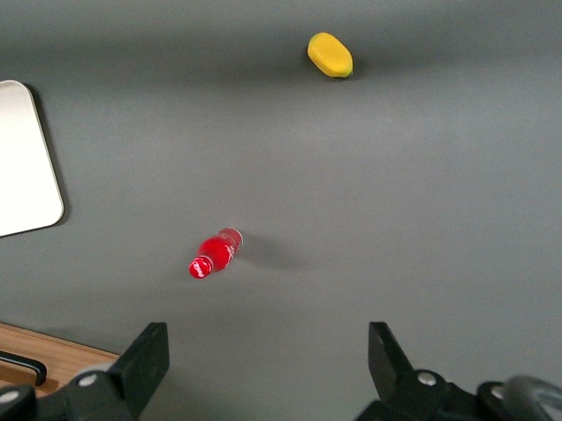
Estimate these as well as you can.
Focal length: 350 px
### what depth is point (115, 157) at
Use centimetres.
That's 61.6 centimetres.

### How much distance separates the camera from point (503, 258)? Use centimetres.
About 60.9 centimetres.

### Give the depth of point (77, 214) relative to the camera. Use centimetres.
63.7 centimetres.

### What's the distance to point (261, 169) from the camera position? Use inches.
I'd estimate 23.8 inches.

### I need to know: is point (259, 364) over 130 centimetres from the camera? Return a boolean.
false

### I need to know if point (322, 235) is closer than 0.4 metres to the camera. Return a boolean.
false

